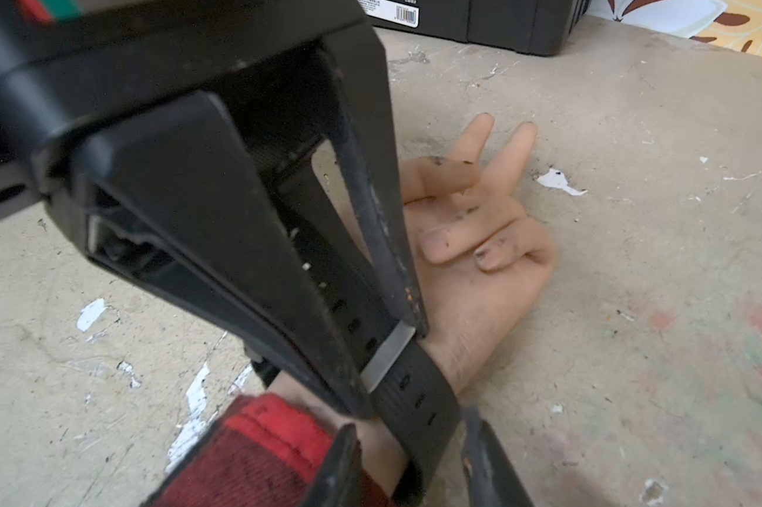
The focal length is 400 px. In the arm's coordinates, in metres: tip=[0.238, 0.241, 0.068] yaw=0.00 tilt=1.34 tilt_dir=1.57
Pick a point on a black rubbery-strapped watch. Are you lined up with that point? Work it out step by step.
Black rubbery-strapped watch: pixel (410, 389)
Where the gripper would land if lowered vertically: (413, 444)
Error right in the image ≈ -0.001 m
Error up in the image ≈ 0.015 m
Image right, in the arm's axes = (cos(yaw), sin(yaw)) = (cos(0.00), sin(0.00)) = (1.000, 0.000)
Image up, in the arm's axes = (-sin(yaw), cos(yaw)) = (0.000, 1.000)
Move = error right * image right + error up * image up = -0.001 * (1.000, 0.000) + 0.015 * (0.000, 1.000) = (-0.001, 0.015) m
New position = tip + move = (0.238, 0.241) + (-0.001, 0.015) = (0.237, 0.256) m
Distance to move = sqrt((-0.001)^2 + 0.015^2) = 0.015 m
Lined up (within 0.02 m)? 0.015 < 0.02, so yes
